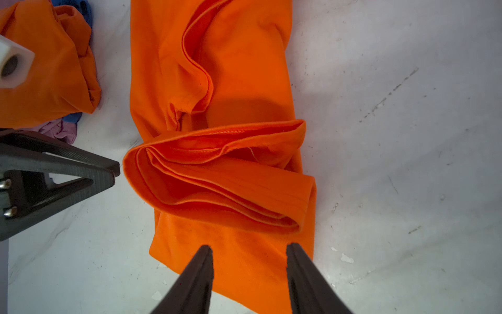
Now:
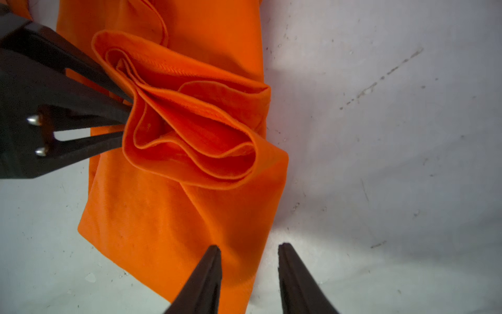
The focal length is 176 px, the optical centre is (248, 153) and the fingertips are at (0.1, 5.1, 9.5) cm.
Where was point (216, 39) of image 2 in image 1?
[252, 87]
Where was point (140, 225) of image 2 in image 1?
[207, 243]
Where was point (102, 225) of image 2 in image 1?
[172, 248]
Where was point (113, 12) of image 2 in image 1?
[168, 82]
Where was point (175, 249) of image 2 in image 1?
[243, 258]
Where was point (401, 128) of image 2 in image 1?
[414, 129]
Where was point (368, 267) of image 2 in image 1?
[410, 250]
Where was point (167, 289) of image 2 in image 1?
[240, 293]
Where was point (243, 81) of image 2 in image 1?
[280, 123]
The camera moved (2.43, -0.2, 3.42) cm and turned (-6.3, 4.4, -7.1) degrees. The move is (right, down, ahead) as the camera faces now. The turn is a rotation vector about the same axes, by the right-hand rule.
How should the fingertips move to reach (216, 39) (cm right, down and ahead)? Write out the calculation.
Same point in image 1: (252, 87)
Lens distortion: small
Without the rotation = (252, 87) rotated by (6.3, -4.4, 7.1) degrees = (248, 64)
Disparity in x = 248 - 216 = 32 px
Pixels from centre = 248 - 248 = 0 px
Depth = (focal length × move right - pixels from centre × move ahead) / disparity = (176 × 2.43 - 0 × 3.42) / 32 = (427.68 - 0) / 32 = 427.68 / 32 = 13.4 cm
Right of the camera ≈ -2.4 cm
Down from the camera ≈ -8.1 cm
Offset = (right, down, depth) - fingertips = (-2.4, -8.1, 13.4) - (0.1, 5.1, 9.5) = (-2.5, -13.2, 3.9) cm
Between the fingers? no
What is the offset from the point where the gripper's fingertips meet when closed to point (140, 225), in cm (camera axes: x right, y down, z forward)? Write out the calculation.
Same point in image 1: (207, 243)
Lens distortion: small
Without the rotation = (207, 243) rotated by (6.3, -4.4, 7.1) degrees = (185, 215)
Disparity in x = 185 - 140 = 45 px
Pixels from centre = 185 - 248 = -63 px
Depth = (focal length × move right - pixels from centre × move ahead) / disparity = (176 × 2.43 - (-63) × 3.42) / 45 = (427.68 - (-215.46)) / 45 = 643.14 / 45 = 14.3 cm
Right of the camera ≈ -8.8 cm
Down from the camera ≈ 5.4 cm
Offset = (right, down, depth) - fingertips = (-8.8, 5.4, 14.3) - (0.1, 5.1, 9.5) = (-8.9, 0.3, 4.8) cm
Between the fingers? no
